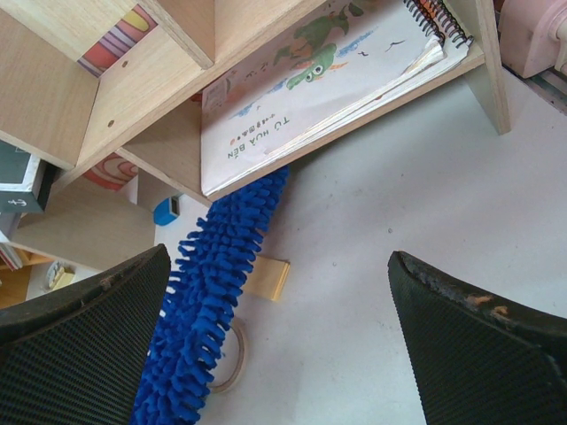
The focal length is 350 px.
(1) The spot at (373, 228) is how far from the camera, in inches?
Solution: 16.5 inches
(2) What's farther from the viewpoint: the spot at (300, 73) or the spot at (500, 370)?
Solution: the spot at (300, 73)
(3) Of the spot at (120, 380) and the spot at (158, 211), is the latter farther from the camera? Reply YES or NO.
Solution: YES
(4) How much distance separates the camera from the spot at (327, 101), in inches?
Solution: 13.6 inches
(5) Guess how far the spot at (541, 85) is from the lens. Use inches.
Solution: 15.4 inches
